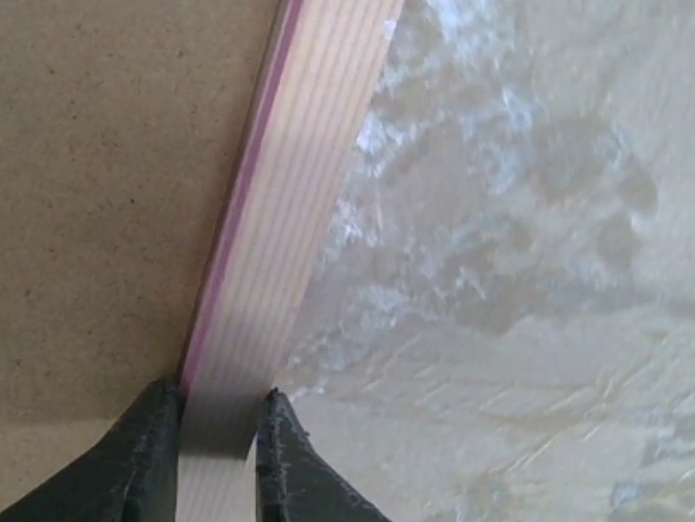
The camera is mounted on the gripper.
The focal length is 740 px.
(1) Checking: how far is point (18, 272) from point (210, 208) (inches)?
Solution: 1.5
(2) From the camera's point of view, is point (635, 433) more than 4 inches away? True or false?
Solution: True
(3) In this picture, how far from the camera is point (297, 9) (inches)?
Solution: 4.6
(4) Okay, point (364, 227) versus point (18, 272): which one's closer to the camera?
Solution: point (18, 272)
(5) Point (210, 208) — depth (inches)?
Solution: 5.2
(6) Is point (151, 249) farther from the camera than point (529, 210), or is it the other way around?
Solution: point (529, 210)
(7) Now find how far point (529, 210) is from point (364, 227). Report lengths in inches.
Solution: 1.4
